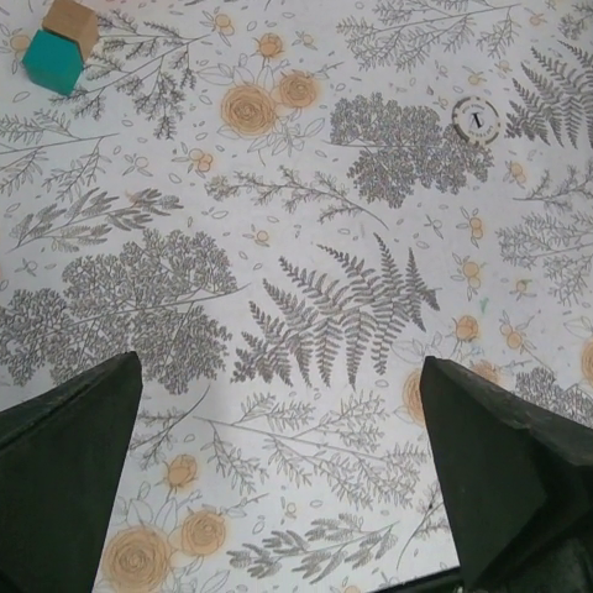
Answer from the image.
Prompt: If the image were wrongly displayed as its mirror image, which way would one look from the teal cube at [54, 64] to find the round token at [476, 117], left or right?
Response: left

Prompt: If a card slides sideways across the lens and the teal cube at [54, 64] is still visible after the round token at [476, 117] is hidden, which side did the card come from, left or right?
Response: right

